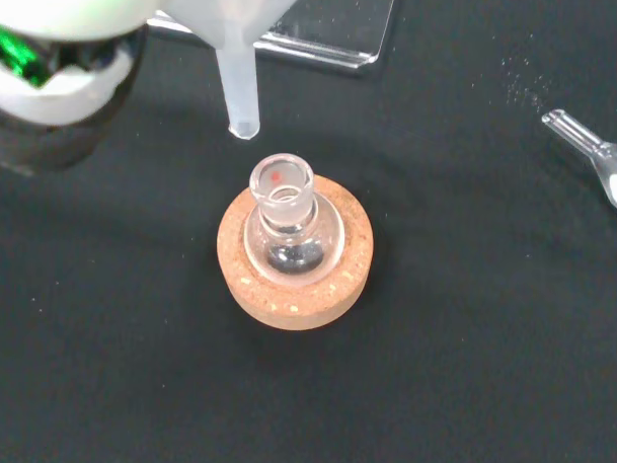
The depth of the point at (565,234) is 34.4 cm.
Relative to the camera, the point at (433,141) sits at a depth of 36.9 cm.
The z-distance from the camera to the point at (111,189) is 35.5 cm.
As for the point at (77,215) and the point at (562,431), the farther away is the point at (77,215).
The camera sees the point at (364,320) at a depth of 32.4 cm.
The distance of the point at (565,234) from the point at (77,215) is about 27.1 cm.
